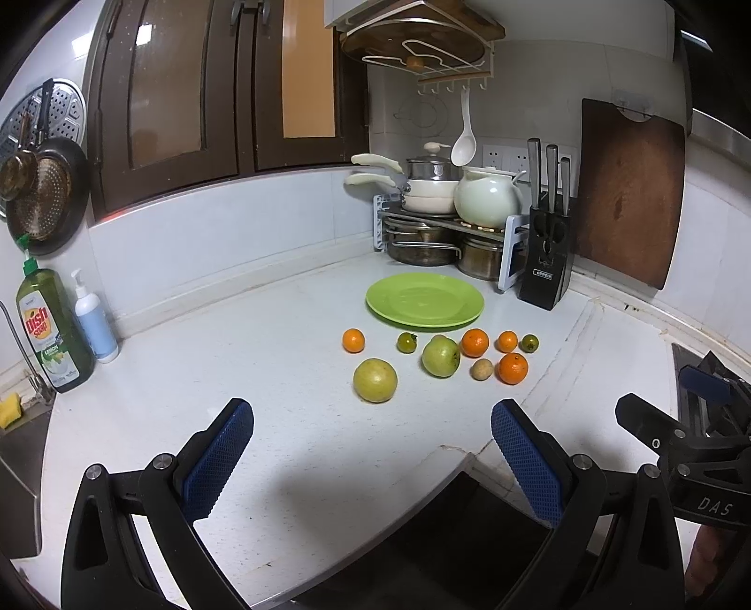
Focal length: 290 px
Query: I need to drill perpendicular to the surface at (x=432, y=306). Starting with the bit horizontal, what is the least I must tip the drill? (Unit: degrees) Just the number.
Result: 89
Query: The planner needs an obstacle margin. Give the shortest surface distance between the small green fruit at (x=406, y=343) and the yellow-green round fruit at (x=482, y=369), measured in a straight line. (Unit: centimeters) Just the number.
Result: 8.4
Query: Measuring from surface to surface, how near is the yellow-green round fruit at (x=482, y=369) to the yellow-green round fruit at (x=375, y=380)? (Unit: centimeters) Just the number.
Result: 10.6
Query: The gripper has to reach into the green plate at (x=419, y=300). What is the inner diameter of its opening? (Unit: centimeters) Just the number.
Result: 19.4
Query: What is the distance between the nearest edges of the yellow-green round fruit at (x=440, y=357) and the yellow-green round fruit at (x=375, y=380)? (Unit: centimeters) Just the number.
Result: 5.0
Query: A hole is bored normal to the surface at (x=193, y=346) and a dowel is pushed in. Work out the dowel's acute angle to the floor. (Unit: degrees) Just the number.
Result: 90
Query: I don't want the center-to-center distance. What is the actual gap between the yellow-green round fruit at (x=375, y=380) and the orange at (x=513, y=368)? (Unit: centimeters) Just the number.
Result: 13.7
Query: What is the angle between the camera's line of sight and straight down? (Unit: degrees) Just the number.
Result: 62
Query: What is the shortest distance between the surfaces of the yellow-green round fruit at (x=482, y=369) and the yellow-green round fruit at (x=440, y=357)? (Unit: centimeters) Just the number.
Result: 2.0
